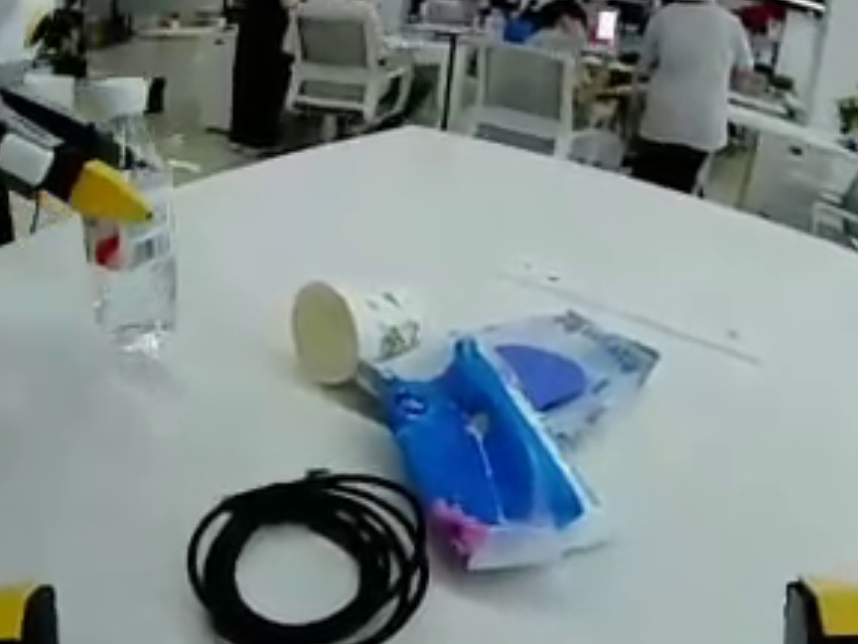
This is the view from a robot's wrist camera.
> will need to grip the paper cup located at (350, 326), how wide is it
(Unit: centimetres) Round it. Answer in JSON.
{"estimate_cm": 6}
